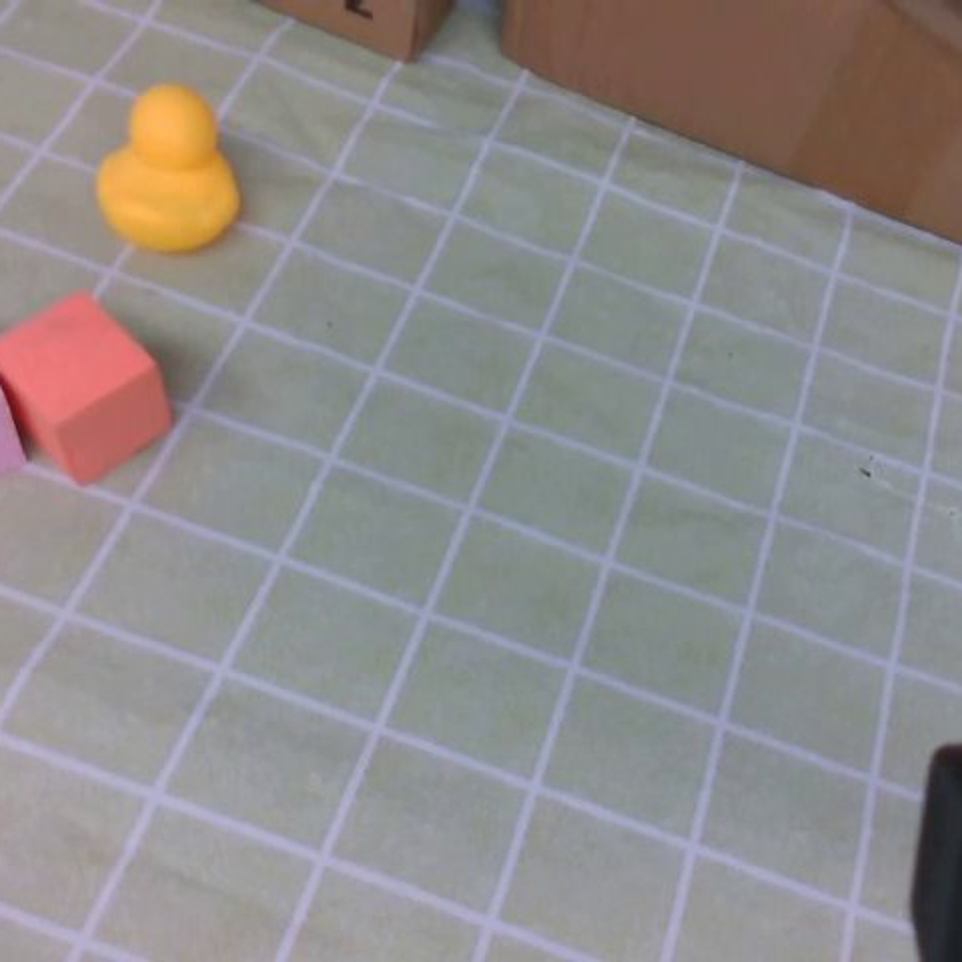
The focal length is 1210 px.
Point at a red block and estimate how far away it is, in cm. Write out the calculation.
Location: (85, 391)
Edge pixels: (36, 317), (129, 457)
Apparent size = sqrt((129 - 36)**2 + (457 - 317)**2) = 168 px
Real size ~ 4.9 cm
Depth = focal length * real size / apparent size = 1210 * 4.9 / 168 = 35.3 cm
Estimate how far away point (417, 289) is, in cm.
43.6
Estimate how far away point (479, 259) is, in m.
0.449
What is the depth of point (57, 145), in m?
0.440
